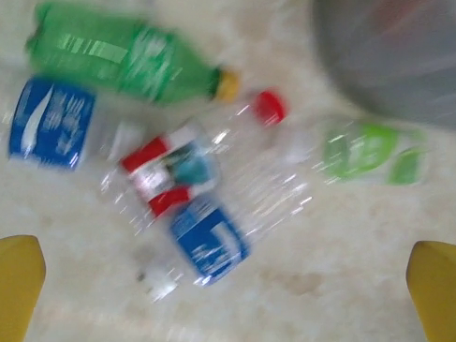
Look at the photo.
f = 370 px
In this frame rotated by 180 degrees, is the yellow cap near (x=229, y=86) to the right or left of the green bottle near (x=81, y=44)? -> left
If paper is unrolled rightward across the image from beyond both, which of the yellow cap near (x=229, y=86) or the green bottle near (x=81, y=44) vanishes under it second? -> the yellow cap
